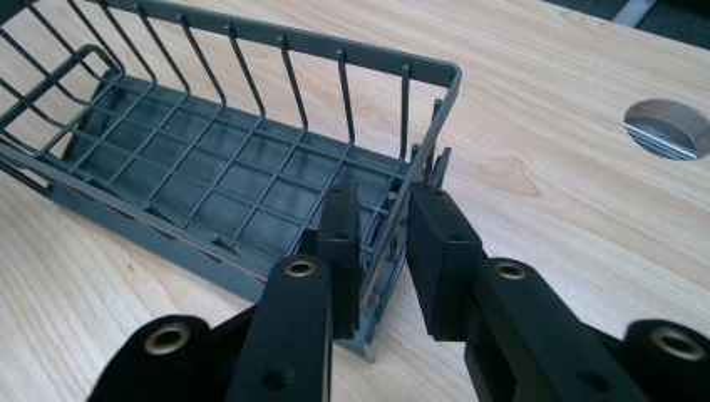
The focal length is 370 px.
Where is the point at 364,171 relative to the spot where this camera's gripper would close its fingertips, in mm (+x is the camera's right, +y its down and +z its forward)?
(-3, -23, 89)

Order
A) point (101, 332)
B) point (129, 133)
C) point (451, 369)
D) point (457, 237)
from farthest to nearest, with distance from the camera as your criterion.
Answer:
1. point (129, 133)
2. point (101, 332)
3. point (451, 369)
4. point (457, 237)

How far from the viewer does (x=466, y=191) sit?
0.216m

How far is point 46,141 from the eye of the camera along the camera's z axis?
275mm

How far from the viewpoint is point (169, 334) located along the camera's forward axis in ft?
0.197

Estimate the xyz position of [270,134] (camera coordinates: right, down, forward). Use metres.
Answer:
(-0.050, -0.039, 0.218)

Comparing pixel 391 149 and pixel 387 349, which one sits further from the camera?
pixel 391 149

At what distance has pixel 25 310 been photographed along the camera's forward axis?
0.676 ft

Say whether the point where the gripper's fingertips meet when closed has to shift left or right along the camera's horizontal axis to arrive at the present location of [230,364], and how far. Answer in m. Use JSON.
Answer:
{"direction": "left", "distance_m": 0.031}

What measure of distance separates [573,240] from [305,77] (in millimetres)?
211

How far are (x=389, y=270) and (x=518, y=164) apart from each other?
4.38 inches

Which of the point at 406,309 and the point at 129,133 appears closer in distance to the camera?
the point at 406,309

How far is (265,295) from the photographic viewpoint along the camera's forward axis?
64 millimetres

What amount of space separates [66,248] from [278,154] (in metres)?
0.149

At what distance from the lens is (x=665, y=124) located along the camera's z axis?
240 mm

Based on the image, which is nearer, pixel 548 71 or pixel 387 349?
pixel 387 349

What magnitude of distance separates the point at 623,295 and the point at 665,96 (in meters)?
0.149

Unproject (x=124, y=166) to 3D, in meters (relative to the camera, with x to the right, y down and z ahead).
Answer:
(-0.138, -0.020, 0.218)

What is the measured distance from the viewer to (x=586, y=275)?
18.6 cm

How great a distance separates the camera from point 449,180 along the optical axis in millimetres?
222

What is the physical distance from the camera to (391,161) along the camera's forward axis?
20.3cm

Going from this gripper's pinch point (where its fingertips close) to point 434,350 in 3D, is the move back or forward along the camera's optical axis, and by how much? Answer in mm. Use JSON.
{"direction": "forward", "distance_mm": 62}

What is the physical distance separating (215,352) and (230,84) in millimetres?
262

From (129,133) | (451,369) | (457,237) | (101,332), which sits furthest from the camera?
(129,133)

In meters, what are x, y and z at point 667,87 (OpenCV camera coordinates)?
(0.210, -0.076, 0.242)

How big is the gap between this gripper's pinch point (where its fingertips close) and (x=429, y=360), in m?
0.096

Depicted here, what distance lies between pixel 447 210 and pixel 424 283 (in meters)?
0.019
